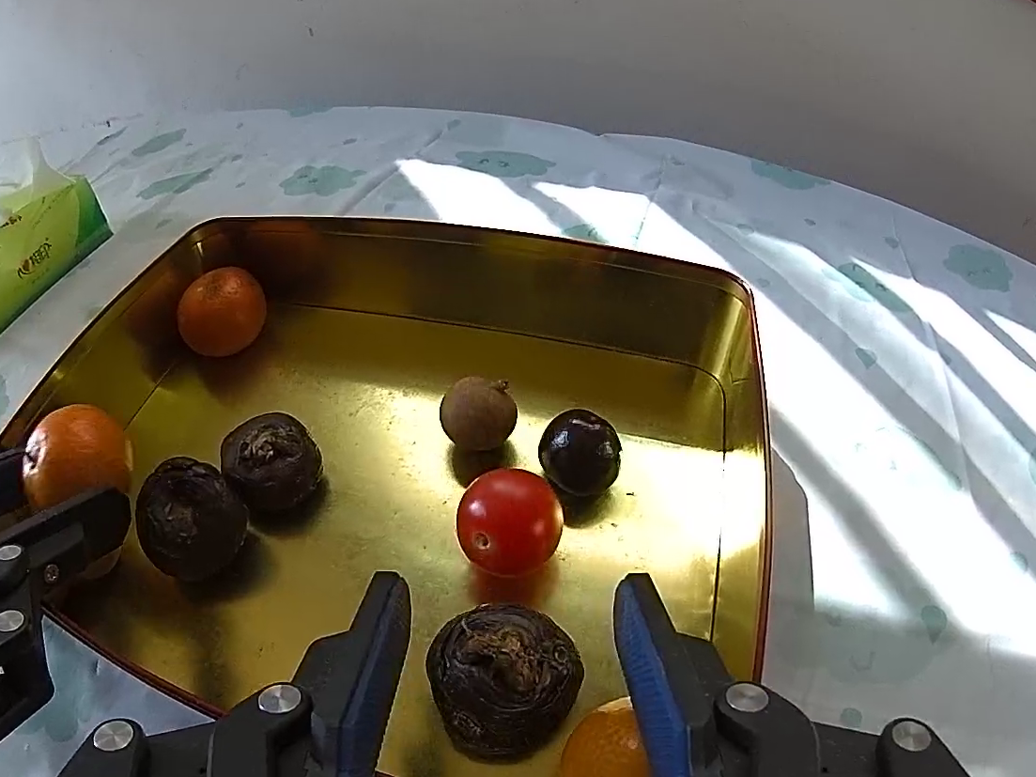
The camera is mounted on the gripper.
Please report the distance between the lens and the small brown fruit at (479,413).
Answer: approx. 0.187 m
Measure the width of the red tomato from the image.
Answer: approx. 0.030 m
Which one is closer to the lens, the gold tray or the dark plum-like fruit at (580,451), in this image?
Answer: the dark plum-like fruit
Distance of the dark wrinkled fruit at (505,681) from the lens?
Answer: approx. 0.125 m
